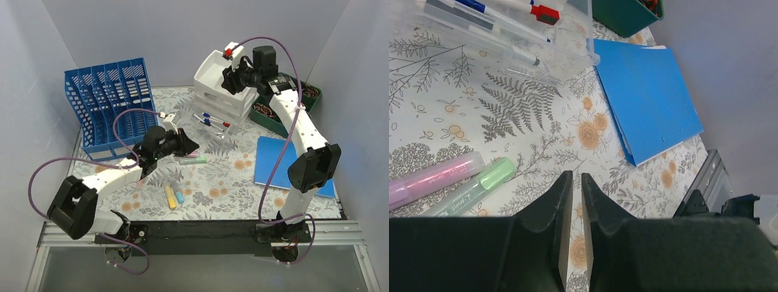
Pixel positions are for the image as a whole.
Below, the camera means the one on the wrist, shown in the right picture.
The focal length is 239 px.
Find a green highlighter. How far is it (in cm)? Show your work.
Location: (480, 185)
Edges: (462, 185), (476, 203)
Apparent size = sqrt((476 - 462)^2 + (203 - 185)^2) = 23 px
True size: about 2.4 cm
Depth = focal length * true size / apparent size = 239 * 2.4 / 23 = 24.9 cm
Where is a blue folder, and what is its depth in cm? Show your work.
Location: (647, 91)
Edges: (629, 44), (667, 149)
Apparent size = sqrt((667 - 629)^2 + (149 - 44)^2) = 112 px
True size: about 24.1 cm
Depth = focal length * true size / apparent size = 239 * 24.1 / 112 = 51.4 cm
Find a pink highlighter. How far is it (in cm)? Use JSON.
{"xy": [431, 179], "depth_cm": 22.1}
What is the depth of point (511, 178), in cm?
28.6
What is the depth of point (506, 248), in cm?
3.5
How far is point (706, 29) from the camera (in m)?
0.57
